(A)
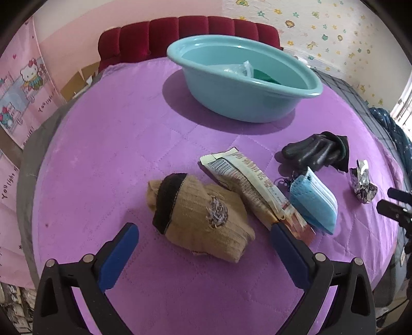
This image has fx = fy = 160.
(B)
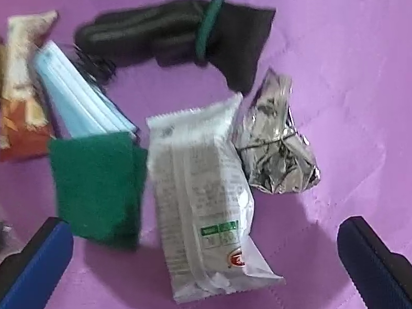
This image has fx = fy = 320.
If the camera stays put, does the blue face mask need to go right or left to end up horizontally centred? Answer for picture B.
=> Right.
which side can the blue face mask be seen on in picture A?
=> Right.
